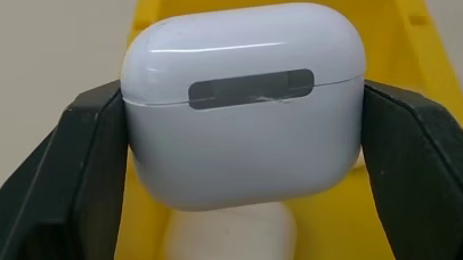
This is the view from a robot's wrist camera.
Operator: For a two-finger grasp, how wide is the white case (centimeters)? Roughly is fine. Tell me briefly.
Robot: Probably around 5 centimeters.
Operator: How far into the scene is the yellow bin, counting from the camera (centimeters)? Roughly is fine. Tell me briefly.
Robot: Around 17 centimeters.
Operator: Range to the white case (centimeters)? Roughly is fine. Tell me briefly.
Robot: 9 centimeters.
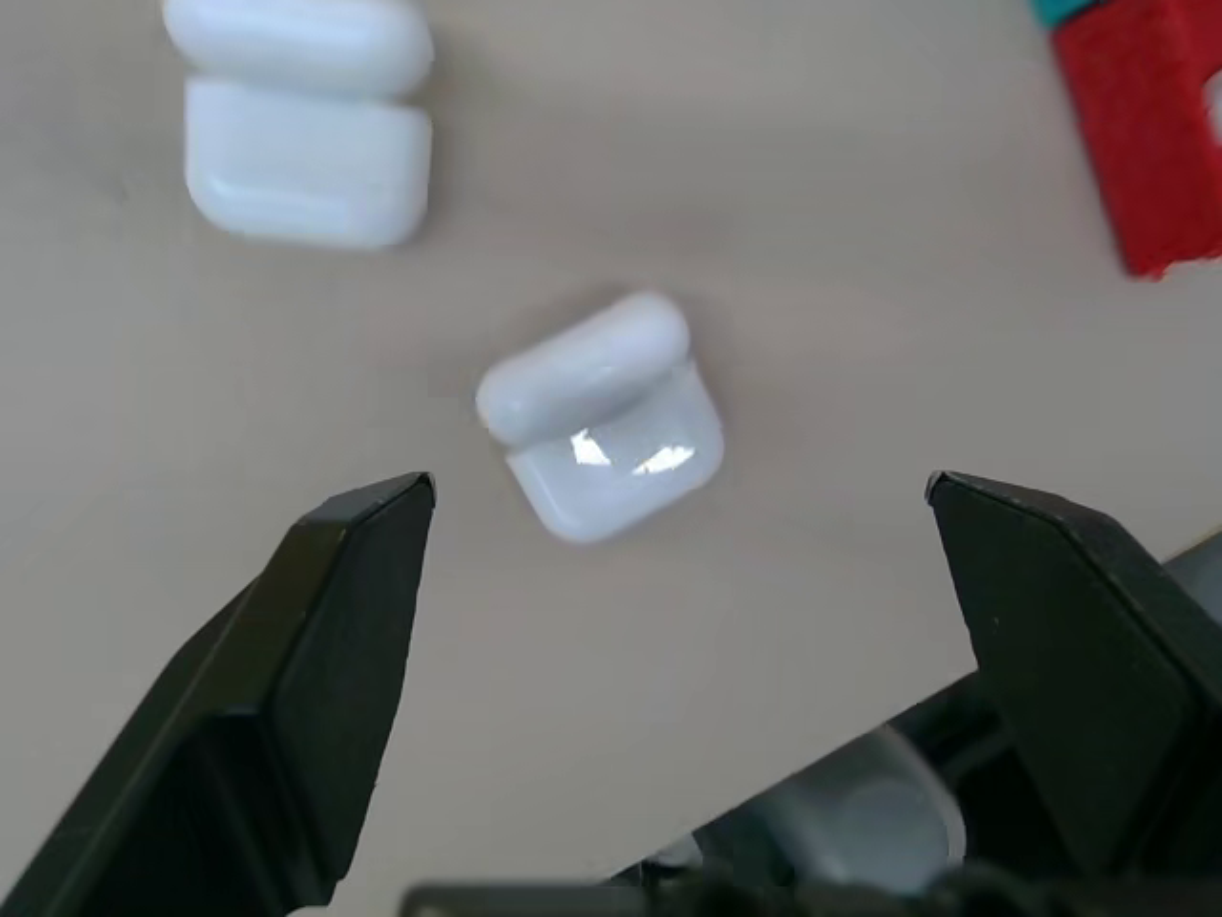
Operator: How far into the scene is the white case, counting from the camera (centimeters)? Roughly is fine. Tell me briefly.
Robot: Around 17 centimeters.
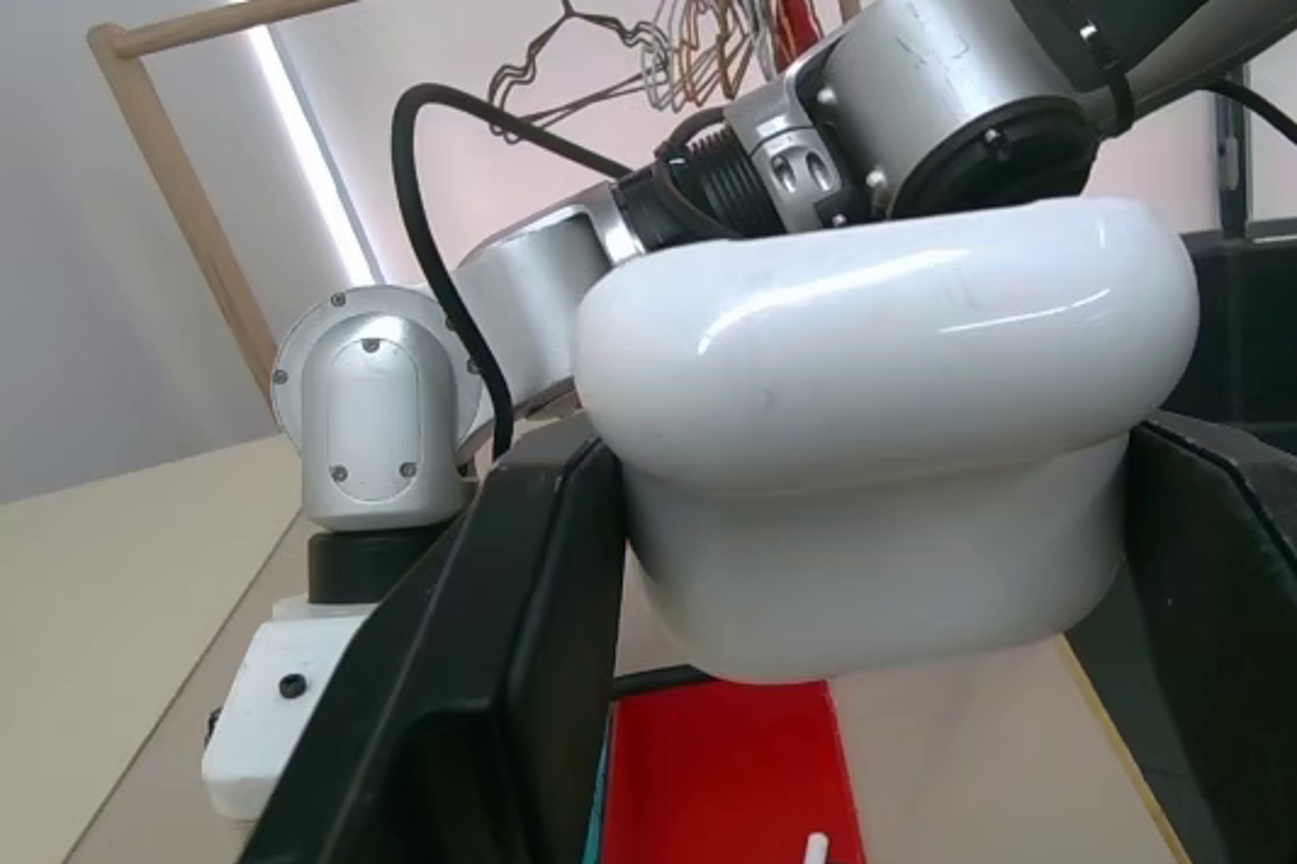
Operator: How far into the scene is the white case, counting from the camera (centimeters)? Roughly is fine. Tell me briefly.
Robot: Around 8 centimeters.
